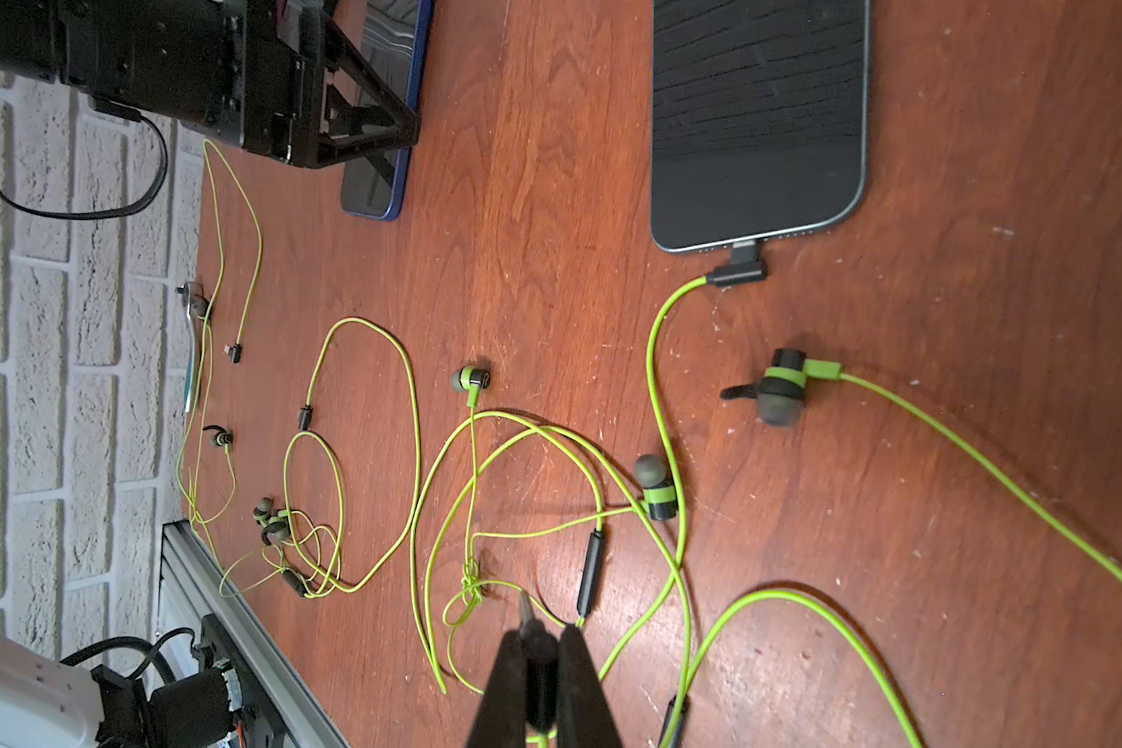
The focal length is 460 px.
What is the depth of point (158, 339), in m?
0.594
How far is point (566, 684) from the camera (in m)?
0.076
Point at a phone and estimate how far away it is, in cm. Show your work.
Pixel: (758, 65)
Endpoints: (652, 124), (867, 127)
Span in the image = sqrt((867 - 652)**2 + (127 - 124)**2) = 215 px
Real span ~ 7.2 cm
Distance from the camera = focal length * real span / span in the image = 460 * 7.2 / 215 = 15.4 cm
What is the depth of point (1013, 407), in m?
0.119
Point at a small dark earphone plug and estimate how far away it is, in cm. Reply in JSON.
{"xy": [780, 389], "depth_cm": 14.3}
